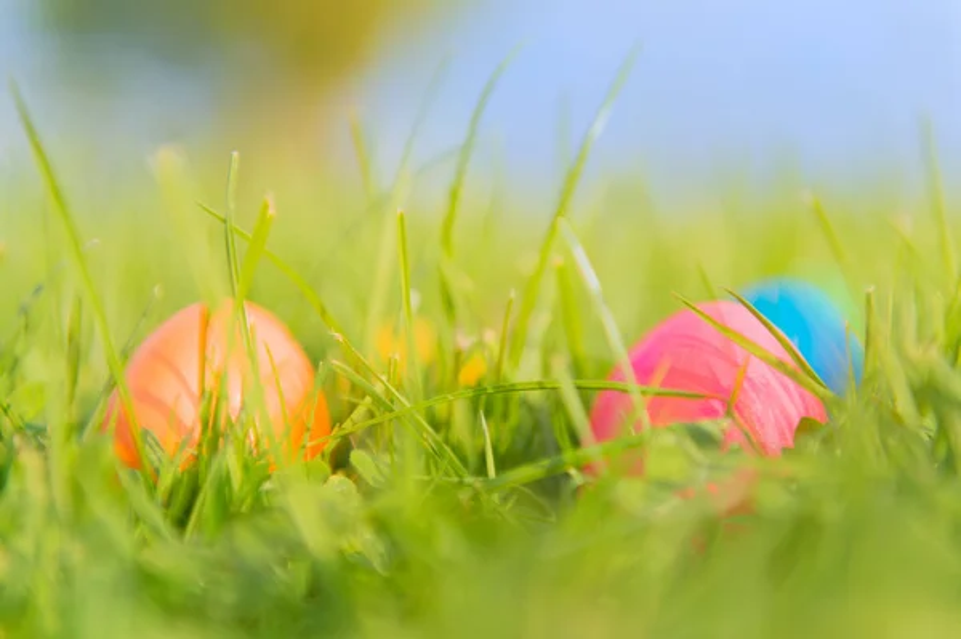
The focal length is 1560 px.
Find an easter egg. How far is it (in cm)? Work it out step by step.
Pixel: (711, 378)
Endpoints: (614, 370), (819, 399)
Apparent size = sqrt((819 - 614)^2 + (399 - 370)^2) = 207 px
Actual size: about 4.4 cm
Depth = focal length * actual size / apparent size = 1560 * 4.4 / 207 = 33.2 cm
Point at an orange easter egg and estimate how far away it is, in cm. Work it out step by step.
Pixel: (202, 373)
Endpoints: (114, 391), (313, 380)
Apparent size = sqrt((313 - 114)^2 + (391 - 380)^2) = 199 px
Actual size: about 4.4 cm
Depth = focal length * actual size / apparent size = 1560 * 4.4 / 199 = 34.5 cm
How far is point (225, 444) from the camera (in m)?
0.31
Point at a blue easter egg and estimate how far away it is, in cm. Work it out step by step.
Pixel: (811, 327)
Endpoints: (764, 281), (860, 378)
Apparent size = sqrt((860 - 764)^2 + (378 - 281)^2) = 136 px
Actual size: about 3.4 cm
Depth = focal length * actual size / apparent size = 1560 * 3.4 / 136 = 39.0 cm
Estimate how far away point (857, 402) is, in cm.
30.0
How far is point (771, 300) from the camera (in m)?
0.40
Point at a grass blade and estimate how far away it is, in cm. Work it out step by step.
Pixel: (80, 273)
Endpoints: (13, 84), (151, 481)
Apparent size = sqrt((151 - 13)^2 + (481 - 84)^2) = 420 px
Actual size: about 8.2 cm
Depth = focal length * actual size / apparent size = 1560 * 8.2 / 420 = 30.5 cm
